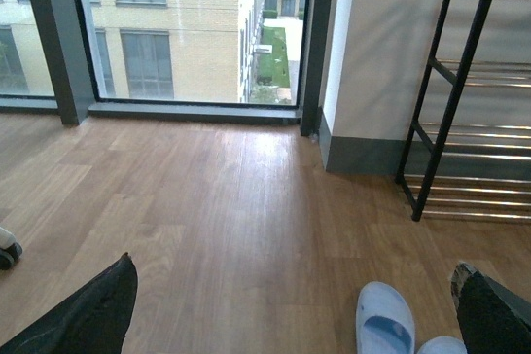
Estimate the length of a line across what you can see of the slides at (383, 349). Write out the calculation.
Real span ≈ 8.9 cm
Endpoints: (357, 349), (414, 349)
Apparent span = 414 - 357 = 57 px
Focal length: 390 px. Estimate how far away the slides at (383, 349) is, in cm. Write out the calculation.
Depth = focal length × real span / apparent span = 390 × 8.9 / 57 = 60.9 cm
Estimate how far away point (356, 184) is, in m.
1.055
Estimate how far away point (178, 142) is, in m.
1.311
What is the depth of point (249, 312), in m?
0.702
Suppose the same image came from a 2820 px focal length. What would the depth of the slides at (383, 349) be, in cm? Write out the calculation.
Depth = focal length × real span / apparent span = 2820 × 8.9 / 57 = 440.3 cm
